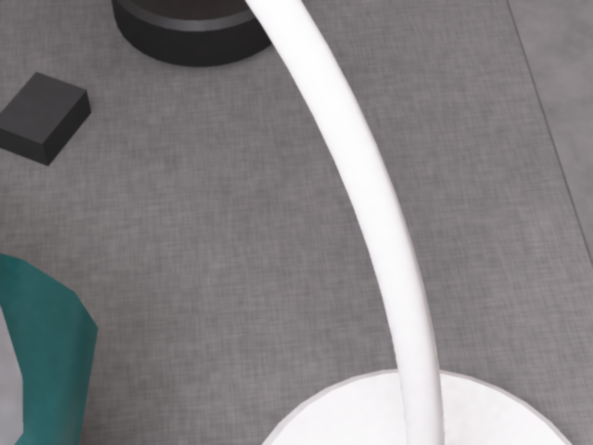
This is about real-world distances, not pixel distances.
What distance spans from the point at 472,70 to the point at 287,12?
1.114 feet

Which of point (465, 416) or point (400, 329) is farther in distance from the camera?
point (465, 416)

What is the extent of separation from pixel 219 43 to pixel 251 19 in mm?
22

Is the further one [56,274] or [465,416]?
[56,274]

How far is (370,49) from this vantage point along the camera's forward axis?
676mm

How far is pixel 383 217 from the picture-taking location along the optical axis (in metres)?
0.359

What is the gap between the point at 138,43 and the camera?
2.187ft

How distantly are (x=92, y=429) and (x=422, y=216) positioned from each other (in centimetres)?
19.6

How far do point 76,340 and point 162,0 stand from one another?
310 millimetres

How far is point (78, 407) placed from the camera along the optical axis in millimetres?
381

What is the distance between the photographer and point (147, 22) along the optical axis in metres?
0.647

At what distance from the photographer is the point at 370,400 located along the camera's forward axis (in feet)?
1.692

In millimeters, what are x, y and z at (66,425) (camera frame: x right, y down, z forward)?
(-72, 64, 371)

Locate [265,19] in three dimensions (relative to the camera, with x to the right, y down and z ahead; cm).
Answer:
(-0.9, -5.9, 34.3)

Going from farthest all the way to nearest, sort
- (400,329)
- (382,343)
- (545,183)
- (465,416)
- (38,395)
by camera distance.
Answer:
1. (545,183)
2. (382,343)
3. (465,416)
4. (400,329)
5. (38,395)

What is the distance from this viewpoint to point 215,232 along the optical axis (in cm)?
59.7

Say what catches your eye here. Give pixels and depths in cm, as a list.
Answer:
- block (43,118): 62.2 cm

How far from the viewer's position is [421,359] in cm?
39.1
